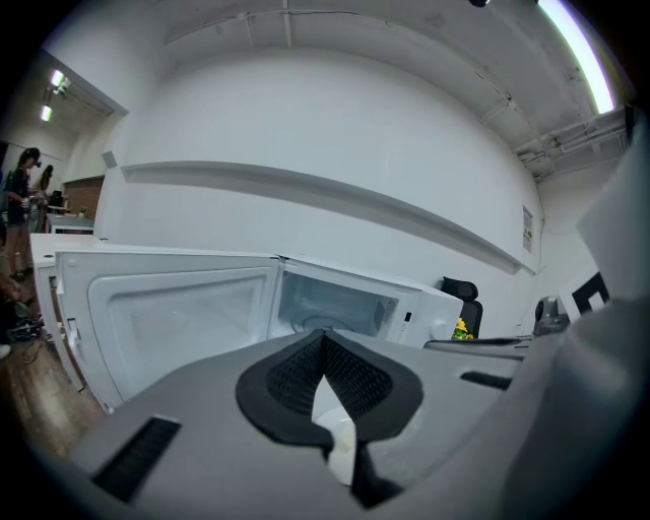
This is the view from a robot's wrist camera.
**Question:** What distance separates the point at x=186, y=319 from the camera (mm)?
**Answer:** It's roughly 153 millimetres from the lens.

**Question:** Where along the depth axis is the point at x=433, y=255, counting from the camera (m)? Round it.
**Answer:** About 1.11 metres from the camera.

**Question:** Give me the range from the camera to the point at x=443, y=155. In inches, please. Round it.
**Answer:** I'd estimate 36 inches.

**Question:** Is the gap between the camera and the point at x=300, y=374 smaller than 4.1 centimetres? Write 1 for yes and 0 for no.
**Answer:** 0

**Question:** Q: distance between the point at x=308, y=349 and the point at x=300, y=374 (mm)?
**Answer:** 16 millimetres

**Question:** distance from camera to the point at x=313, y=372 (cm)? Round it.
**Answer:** It's about 9 centimetres away.

